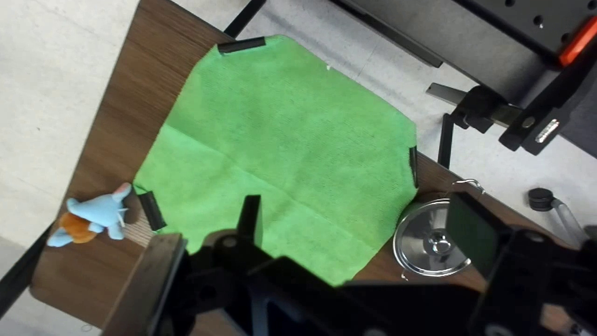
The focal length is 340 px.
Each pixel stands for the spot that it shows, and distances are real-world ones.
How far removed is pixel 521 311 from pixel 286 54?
0.364m

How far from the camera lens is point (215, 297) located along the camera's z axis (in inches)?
4.54

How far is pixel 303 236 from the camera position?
1.507 ft

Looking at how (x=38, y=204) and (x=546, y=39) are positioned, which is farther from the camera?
(x=38, y=204)

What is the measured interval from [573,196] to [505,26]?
1189 millimetres

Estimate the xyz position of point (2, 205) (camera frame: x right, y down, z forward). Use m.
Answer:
(-1.159, 0.138, 1.332)

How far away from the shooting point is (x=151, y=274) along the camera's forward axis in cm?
9.7

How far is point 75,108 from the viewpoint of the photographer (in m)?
1.171

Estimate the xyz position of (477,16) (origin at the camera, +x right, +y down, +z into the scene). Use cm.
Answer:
(15.7, -13.6, 30.5)

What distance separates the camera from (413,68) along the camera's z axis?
3.446 feet

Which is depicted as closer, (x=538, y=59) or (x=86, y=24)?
(x=538, y=59)

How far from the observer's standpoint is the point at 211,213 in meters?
0.453

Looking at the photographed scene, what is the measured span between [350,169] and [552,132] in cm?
20.5

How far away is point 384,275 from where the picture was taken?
47.8 cm

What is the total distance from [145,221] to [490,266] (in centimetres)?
43.9

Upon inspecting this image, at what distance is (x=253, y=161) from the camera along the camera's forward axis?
0.427m

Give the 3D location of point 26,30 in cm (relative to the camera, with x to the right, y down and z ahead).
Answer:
(-87.1, -44.3, 109.1)

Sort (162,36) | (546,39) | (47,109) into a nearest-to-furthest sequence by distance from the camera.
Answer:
1. (546,39)
2. (162,36)
3. (47,109)

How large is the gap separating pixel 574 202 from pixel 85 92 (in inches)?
67.62

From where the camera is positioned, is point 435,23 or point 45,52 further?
point 45,52

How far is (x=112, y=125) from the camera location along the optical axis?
0.422 meters

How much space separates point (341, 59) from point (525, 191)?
2.593ft

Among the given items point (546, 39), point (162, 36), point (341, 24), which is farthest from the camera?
point (341, 24)
